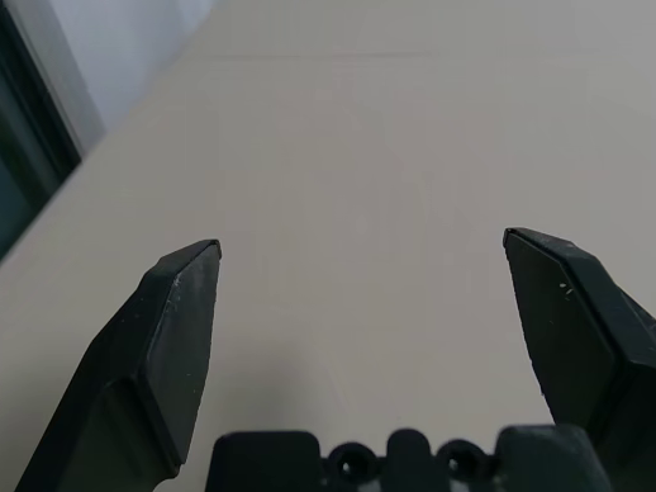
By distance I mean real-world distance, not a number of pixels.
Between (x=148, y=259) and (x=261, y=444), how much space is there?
24.1 cm

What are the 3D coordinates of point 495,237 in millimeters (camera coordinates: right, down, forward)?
(95, -5, 283)

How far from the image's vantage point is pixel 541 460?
59 millimetres

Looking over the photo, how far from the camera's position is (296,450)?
6.1 cm

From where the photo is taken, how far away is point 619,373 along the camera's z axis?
7.5 centimetres

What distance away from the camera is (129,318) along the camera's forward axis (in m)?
0.087

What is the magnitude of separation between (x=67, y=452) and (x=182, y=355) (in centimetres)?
3.0

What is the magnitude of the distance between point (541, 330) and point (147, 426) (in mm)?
76

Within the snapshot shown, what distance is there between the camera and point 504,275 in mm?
262

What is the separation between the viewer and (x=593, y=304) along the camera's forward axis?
0.084 meters

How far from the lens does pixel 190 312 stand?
0.101m

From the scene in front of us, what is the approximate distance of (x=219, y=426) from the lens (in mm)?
209

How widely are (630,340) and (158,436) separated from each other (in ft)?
0.251

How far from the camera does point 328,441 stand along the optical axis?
202 mm

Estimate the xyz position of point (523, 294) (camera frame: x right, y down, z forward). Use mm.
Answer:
(44, 11, 111)

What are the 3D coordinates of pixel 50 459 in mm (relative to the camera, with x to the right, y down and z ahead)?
(-36, 28, 66)
